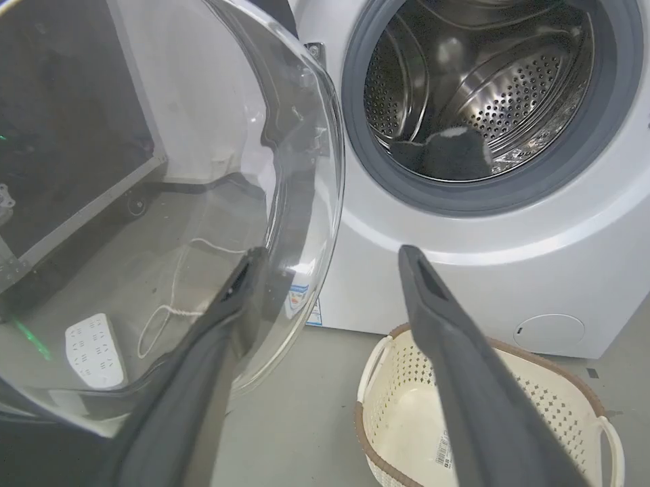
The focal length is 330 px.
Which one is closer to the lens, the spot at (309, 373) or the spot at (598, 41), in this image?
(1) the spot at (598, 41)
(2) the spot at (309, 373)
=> 1
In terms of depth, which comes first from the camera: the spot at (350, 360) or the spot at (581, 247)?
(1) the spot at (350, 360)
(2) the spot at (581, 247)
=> 2
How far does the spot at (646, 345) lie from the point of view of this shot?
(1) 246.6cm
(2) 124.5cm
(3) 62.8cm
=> 3
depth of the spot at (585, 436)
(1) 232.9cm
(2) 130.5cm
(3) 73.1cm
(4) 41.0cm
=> 4
